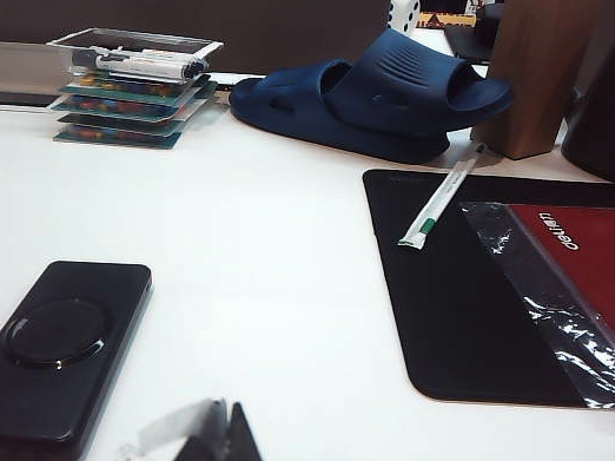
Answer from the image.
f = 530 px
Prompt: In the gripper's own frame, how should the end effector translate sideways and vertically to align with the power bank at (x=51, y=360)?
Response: 11.0 centimetres left, then 13.2 centimetres down

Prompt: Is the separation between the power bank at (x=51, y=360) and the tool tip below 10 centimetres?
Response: No

